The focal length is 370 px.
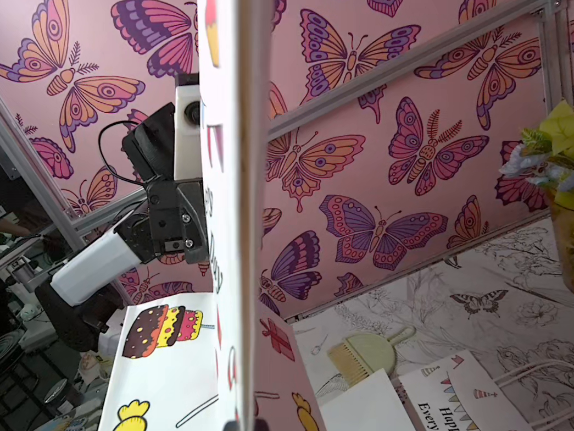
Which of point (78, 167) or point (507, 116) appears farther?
point (507, 116)

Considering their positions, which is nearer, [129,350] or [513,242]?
[129,350]

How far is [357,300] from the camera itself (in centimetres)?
83.4

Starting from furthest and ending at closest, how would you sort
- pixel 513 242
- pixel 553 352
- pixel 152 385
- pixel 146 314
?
pixel 513 242
pixel 553 352
pixel 146 314
pixel 152 385

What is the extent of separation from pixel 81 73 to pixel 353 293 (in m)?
0.717

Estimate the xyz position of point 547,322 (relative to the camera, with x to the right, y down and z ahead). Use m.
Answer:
(0.406, 0.160, 0.633)

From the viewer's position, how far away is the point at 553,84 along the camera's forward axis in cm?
80.8

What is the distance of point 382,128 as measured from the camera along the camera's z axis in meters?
0.807

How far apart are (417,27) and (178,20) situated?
44.7cm

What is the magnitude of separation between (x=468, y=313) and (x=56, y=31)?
89.0 centimetres

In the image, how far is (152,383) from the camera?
0.563 ft

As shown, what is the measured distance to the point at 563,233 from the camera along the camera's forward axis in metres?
0.624

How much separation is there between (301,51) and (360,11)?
0.122 metres

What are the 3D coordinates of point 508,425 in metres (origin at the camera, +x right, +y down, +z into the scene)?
(0.289, 0.261, 0.520)

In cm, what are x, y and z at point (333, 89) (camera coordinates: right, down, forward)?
(8.5, -23.0, 76.1)

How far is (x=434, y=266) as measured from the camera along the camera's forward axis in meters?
0.834

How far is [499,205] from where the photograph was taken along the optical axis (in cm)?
91.0

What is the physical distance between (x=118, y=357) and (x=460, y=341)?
0.611 m

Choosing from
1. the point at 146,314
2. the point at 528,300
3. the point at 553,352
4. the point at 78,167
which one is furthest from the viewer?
the point at 78,167

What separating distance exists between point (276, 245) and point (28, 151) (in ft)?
1.832

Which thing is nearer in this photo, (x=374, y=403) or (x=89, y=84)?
(x=374, y=403)

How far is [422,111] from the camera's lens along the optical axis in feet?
2.642

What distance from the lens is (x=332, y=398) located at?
0.649m
